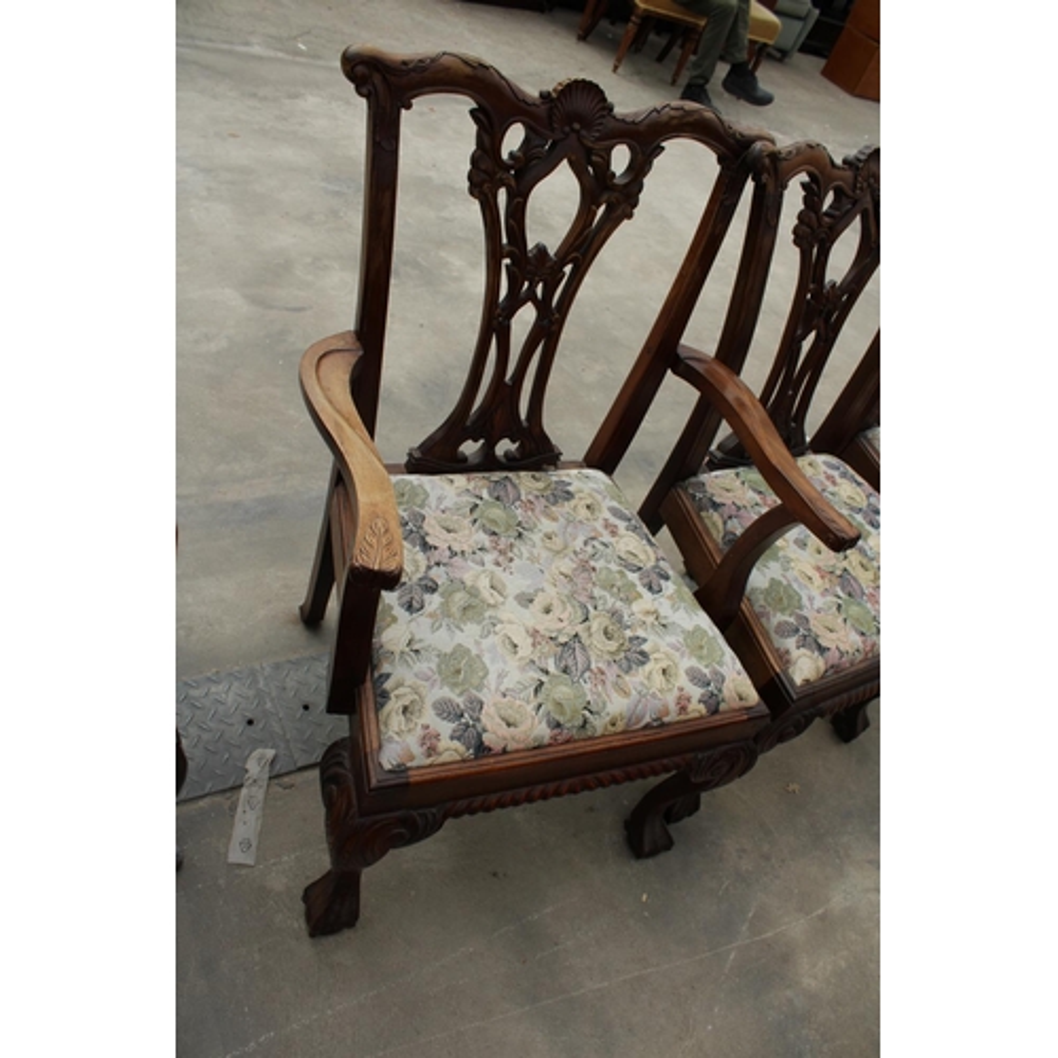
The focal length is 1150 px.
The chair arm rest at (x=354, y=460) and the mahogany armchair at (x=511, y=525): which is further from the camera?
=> The mahogany armchair
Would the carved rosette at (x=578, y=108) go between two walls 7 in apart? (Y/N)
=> Y
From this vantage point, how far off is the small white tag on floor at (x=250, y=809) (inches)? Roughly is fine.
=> About 60 in
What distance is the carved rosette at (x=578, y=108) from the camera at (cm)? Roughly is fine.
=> About 127 cm
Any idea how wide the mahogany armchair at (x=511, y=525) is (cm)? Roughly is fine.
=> About 60 cm
